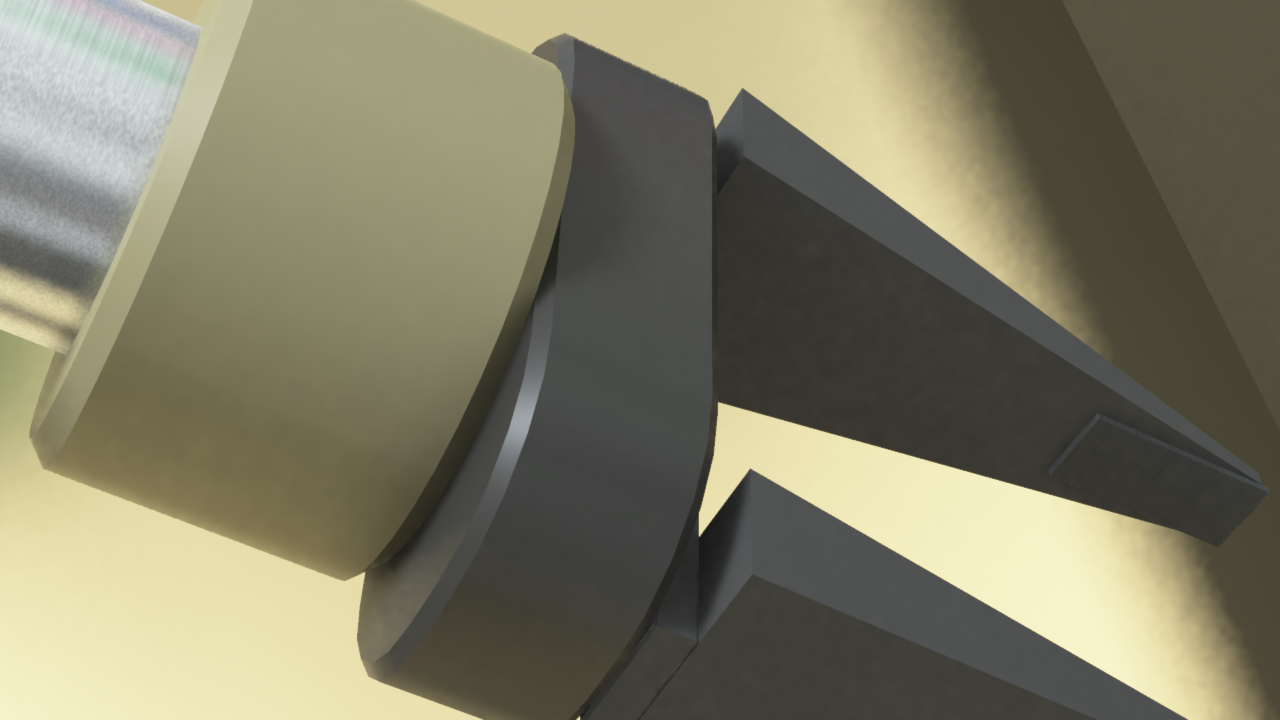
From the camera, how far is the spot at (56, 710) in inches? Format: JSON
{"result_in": 17.9}
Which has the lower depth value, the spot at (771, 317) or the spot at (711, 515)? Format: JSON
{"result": "spot at (771, 317)"}
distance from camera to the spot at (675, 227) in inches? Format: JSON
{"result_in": 11.5}
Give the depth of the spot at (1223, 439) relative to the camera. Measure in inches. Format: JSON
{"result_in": 19.5}
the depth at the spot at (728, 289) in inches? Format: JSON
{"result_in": 13.3}
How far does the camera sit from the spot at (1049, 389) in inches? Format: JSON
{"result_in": 13.7}
